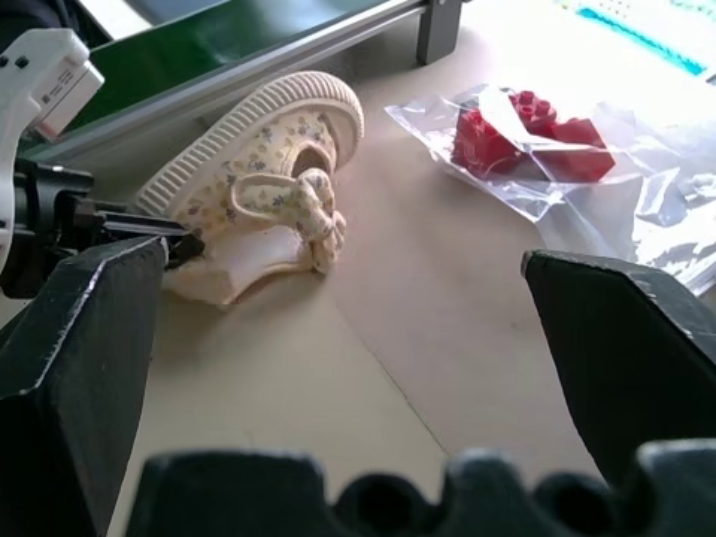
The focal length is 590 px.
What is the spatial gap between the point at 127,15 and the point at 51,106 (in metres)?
0.538

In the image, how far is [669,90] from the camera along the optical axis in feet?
1.598

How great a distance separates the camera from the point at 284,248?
1.116ft

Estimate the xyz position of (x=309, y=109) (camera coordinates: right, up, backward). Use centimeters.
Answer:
(-2.8, 9.1, -33.3)

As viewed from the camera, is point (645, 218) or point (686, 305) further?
point (645, 218)

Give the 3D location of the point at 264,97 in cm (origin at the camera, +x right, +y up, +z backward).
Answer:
(-5.1, 9.3, -31.4)

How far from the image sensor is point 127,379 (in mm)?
78

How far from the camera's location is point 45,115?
23.2 centimetres

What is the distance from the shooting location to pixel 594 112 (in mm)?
433

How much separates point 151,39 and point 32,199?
203mm

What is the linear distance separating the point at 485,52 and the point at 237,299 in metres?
0.337

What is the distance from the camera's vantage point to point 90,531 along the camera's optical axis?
0.064 metres

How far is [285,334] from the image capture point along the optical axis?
306mm

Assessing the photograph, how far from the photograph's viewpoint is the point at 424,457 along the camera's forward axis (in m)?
0.263

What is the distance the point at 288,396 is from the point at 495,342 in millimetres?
107

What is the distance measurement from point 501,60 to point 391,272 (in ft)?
0.894

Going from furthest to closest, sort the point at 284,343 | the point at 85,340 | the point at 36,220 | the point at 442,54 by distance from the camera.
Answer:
the point at 442,54
the point at 284,343
the point at 36,220
the point at 85,340

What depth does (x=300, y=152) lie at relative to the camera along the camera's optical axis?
0.328 metres

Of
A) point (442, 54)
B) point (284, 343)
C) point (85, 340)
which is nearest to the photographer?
point (85, 340)

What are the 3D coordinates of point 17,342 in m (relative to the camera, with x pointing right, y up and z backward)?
(-0.036, -0.008, -0.060)

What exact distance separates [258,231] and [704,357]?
0.276 meters

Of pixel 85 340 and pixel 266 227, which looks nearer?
pixel 85 340
